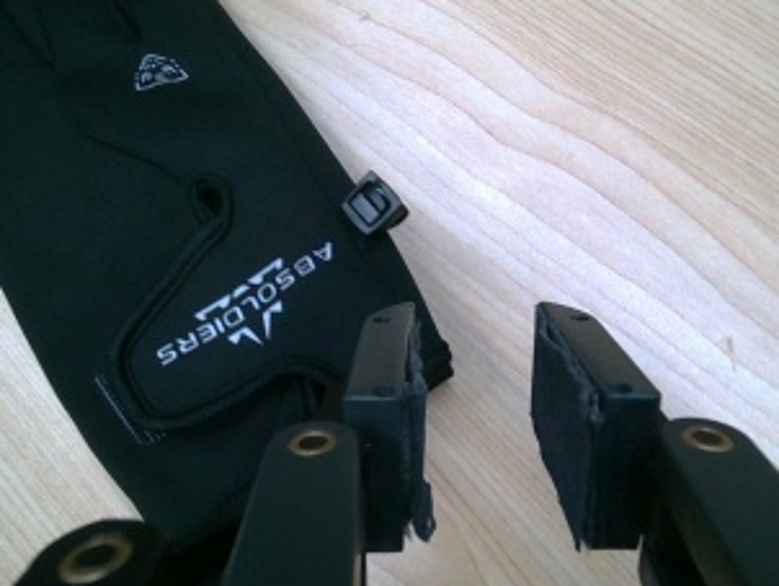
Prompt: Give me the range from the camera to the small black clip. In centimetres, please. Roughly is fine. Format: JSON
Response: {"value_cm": 14}

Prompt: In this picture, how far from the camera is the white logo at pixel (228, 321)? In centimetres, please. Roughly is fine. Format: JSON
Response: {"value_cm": 14}

